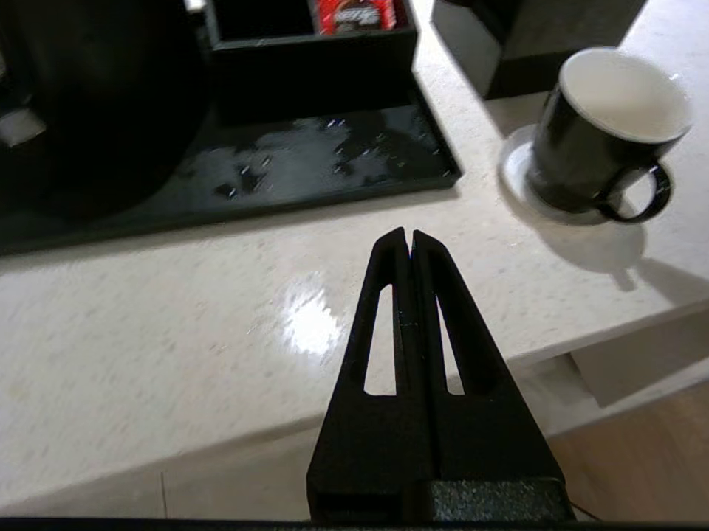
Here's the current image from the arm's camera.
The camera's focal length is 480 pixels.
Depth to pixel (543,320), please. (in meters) 0.333 m
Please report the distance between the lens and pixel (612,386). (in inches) 41.0 in
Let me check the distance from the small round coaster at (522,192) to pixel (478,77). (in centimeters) 13.0 cm
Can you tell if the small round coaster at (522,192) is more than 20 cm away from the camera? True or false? true
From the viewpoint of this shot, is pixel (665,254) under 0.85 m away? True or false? true
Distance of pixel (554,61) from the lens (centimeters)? 43.0 cm
